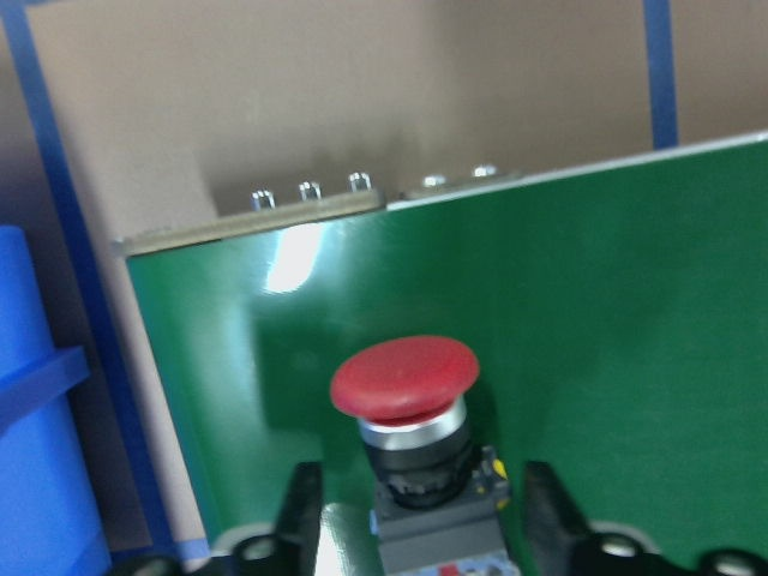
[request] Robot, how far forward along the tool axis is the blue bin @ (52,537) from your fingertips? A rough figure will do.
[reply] 4 centimeters
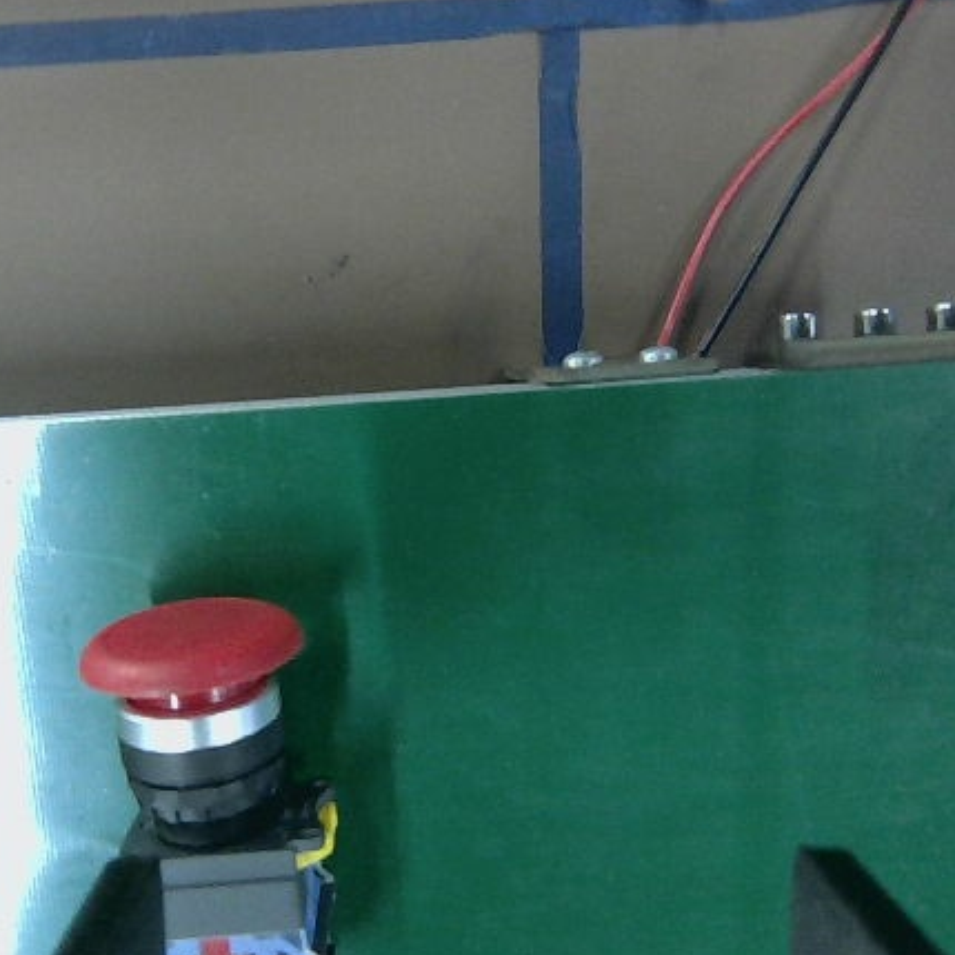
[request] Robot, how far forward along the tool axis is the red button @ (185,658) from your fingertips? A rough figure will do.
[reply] 2 centimeters
